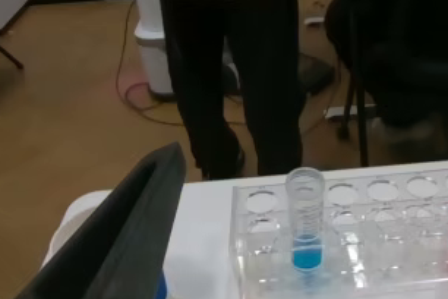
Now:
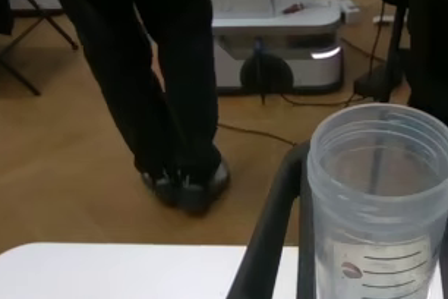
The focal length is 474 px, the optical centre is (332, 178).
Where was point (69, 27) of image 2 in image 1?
[14, 47]
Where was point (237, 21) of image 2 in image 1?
hidden
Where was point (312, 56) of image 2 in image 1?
hidden
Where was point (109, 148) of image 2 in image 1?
[72, 158]
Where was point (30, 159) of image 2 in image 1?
out of view
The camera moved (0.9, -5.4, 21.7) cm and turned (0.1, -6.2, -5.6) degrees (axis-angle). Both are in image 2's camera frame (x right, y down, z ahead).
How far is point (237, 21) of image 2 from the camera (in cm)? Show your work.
Same point in image 1: hidden, so can't triangulate
Depth ≈ 171.5 cm
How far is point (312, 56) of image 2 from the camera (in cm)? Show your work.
Same point in image 1: hidden, so can't triangulate
Depth ≈ 177.4 cm
